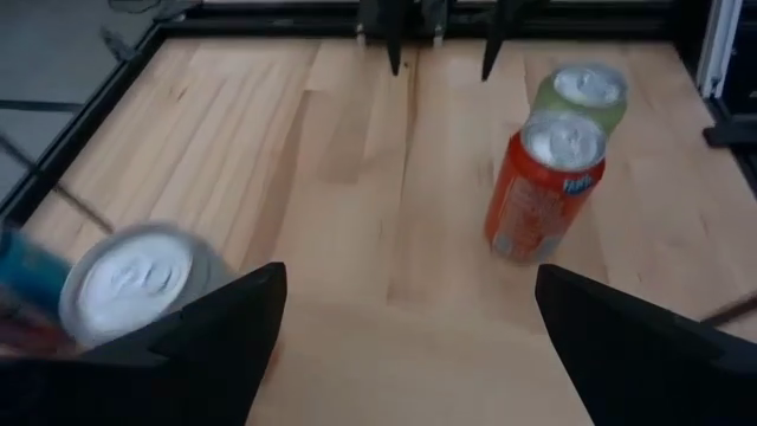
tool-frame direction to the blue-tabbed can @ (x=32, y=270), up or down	down
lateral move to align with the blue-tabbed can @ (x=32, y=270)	left: 16.9 centimeters
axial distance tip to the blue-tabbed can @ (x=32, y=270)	5.6 centimeters
